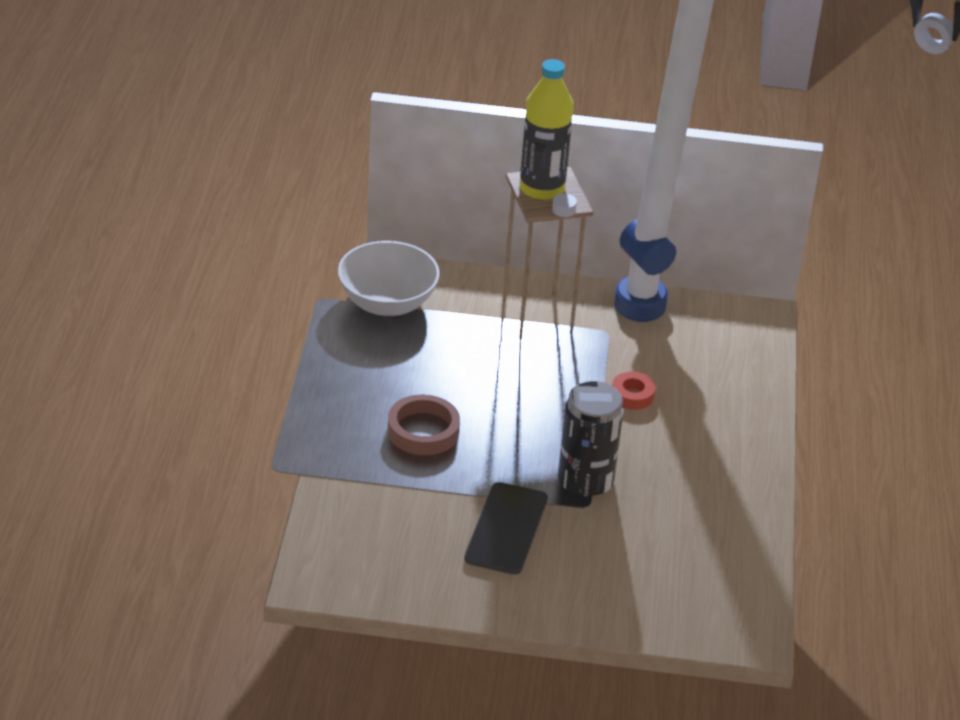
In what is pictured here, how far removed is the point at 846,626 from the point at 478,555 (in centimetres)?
123.0

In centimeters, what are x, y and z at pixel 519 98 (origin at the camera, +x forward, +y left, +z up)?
(515.2, -9.1, 60.4)

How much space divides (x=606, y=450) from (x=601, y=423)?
0.047 m

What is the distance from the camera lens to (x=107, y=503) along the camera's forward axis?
4033 millimetres

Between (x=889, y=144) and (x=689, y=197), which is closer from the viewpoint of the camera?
(x=689, y=197)

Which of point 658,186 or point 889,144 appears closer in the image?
point 658,186

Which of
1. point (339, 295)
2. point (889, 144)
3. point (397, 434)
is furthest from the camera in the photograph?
point (889, 144)

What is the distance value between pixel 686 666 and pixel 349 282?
838 mm

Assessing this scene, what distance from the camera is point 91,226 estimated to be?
184.06 inches

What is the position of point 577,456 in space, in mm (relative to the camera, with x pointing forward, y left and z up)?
(2940, -128, -127)

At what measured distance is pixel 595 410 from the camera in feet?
9.515

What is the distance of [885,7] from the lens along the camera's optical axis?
18.283 ft

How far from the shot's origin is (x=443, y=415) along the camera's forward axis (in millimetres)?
3088

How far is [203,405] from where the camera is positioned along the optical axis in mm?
4256

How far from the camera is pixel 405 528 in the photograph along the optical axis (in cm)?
292.1

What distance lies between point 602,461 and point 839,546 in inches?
48.64

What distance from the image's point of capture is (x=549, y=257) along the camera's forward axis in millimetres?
3536
